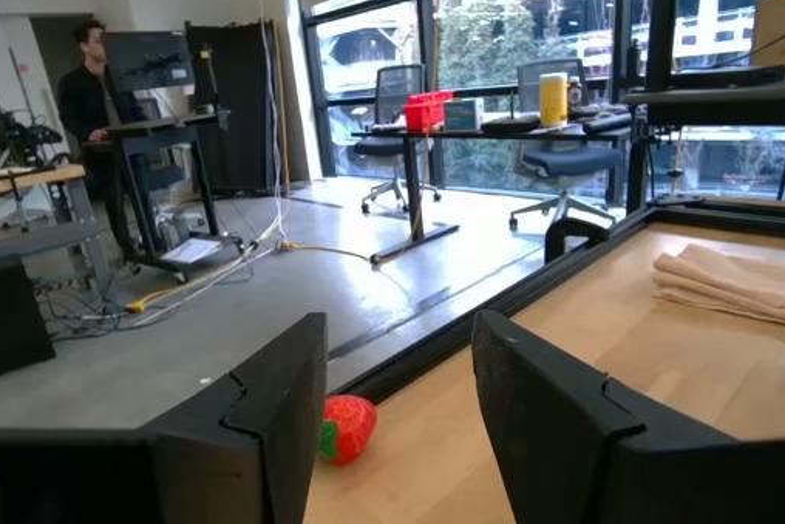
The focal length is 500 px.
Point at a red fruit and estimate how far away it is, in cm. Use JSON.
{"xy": [346, 428], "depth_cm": 32.8}
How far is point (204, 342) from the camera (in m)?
2.33
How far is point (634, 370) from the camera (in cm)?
40.2
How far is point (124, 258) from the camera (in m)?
3.39
